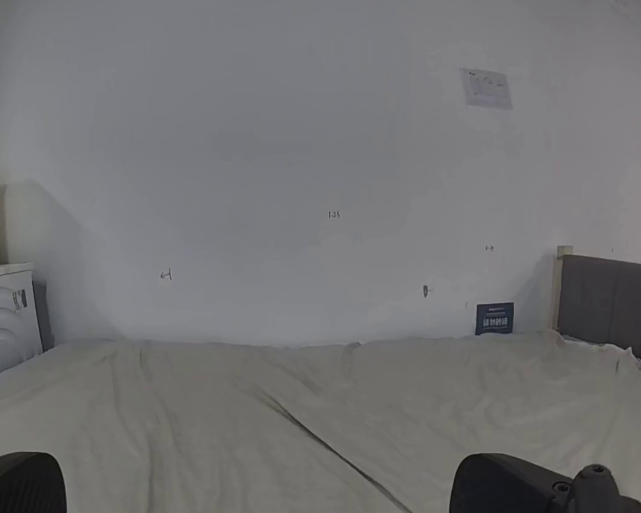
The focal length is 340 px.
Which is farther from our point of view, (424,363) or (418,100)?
(418,100)

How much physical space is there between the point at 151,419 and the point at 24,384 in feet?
1.557

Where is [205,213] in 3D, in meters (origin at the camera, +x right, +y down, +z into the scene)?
(-0.418, -0.163, 1.222)

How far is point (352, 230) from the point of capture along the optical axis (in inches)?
49.03

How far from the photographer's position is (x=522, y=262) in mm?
1278

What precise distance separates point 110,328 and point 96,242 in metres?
0.369

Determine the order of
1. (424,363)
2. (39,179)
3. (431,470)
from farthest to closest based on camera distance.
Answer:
(39,179) > (424,363) > (431,470)

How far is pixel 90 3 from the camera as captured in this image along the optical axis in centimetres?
113.0

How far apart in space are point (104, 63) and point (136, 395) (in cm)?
138.0

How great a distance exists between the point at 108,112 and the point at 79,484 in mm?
1368

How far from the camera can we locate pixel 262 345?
1.247 m

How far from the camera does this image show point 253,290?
124.0 cm

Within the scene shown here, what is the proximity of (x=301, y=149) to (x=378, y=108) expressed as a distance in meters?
0.334

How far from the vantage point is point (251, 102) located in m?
1.209

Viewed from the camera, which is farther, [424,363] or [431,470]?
[424,363]

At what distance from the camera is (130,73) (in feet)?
3.854

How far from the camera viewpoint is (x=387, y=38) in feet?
3.969

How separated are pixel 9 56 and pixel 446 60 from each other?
211.9 centimetres

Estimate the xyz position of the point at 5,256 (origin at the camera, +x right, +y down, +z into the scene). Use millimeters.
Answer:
(-1489, -34, 1183)

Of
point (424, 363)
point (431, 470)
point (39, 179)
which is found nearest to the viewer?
point (431, 470)

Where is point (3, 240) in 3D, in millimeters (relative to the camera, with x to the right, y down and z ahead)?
(-1498, -117, 1179)

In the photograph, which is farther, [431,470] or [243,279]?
[243,279]

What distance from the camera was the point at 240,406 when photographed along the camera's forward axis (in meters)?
0.703
